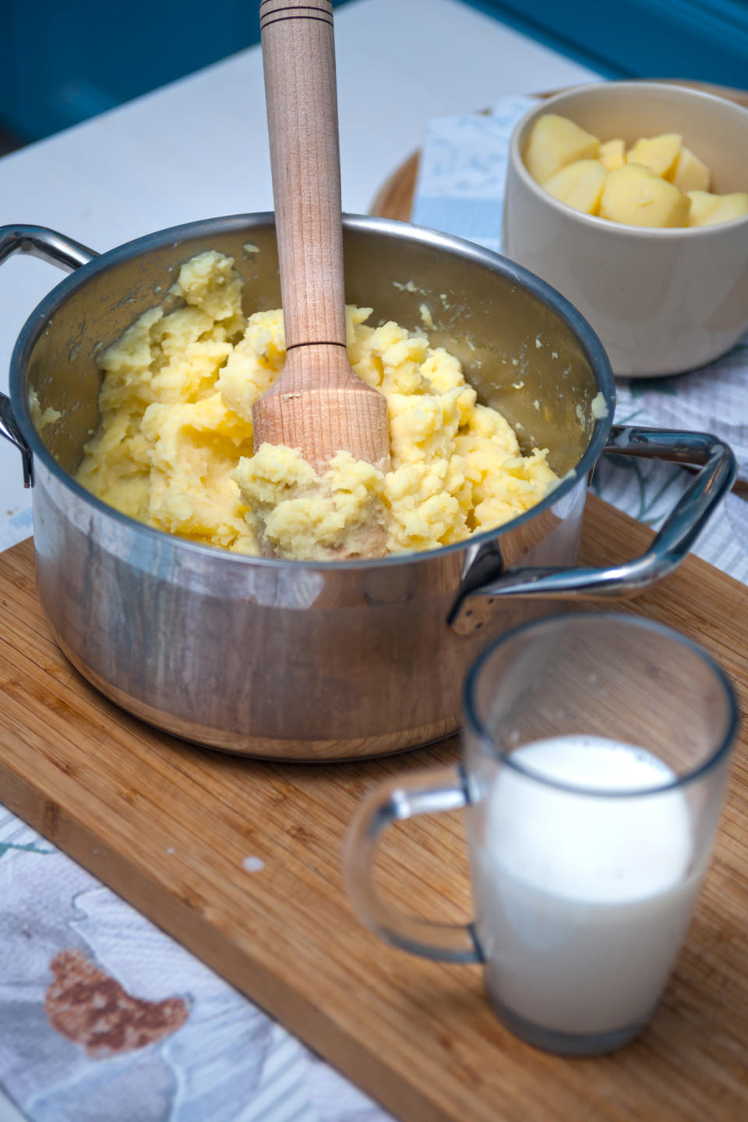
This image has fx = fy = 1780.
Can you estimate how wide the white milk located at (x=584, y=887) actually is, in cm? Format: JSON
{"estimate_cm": 6}
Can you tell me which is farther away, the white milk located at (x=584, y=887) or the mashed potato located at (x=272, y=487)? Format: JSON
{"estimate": "mashed potato"}
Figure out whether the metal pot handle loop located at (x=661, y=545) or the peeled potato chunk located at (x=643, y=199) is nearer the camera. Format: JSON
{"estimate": "metal pot handle loop"}
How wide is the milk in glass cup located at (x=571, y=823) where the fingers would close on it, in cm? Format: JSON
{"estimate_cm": 9}
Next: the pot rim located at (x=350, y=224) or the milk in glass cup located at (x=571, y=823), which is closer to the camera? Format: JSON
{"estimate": "milk in glass cup"}
